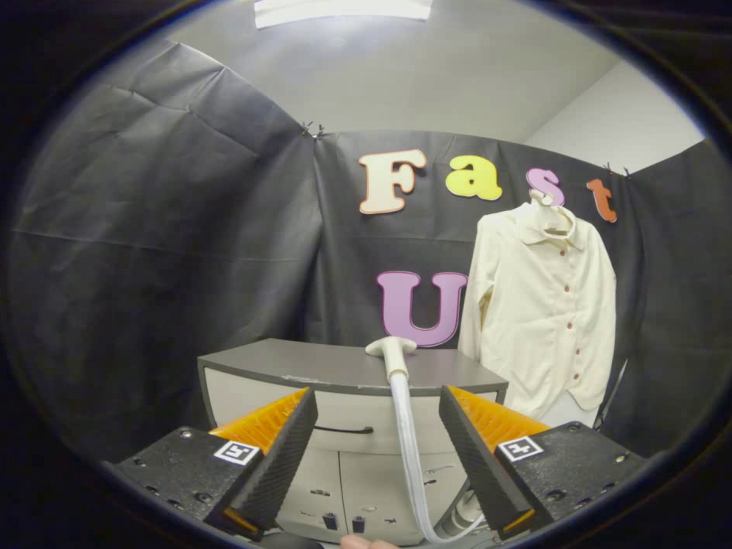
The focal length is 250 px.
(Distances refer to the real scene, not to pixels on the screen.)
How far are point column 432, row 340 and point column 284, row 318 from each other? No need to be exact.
20 inches
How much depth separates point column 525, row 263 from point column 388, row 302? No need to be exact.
16 inches
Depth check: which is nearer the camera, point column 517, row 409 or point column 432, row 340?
point column 517, row 409
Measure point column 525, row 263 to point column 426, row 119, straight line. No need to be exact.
96 inches
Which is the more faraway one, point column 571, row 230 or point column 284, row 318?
point column 284, row 318
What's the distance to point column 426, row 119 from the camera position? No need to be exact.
82 inches
